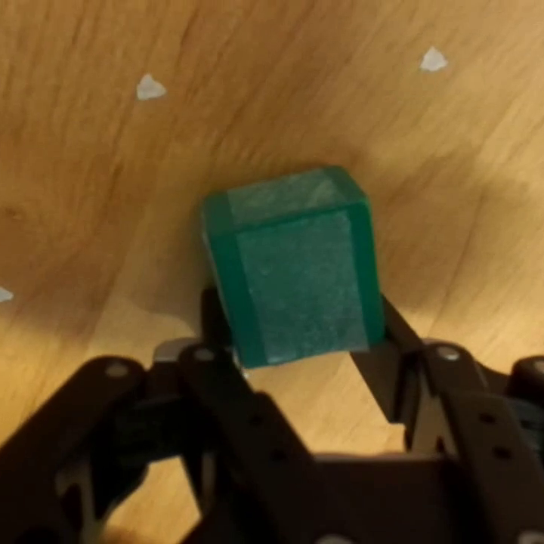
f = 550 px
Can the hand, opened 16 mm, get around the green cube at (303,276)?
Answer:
no
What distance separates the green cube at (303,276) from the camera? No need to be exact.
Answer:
about 5 in
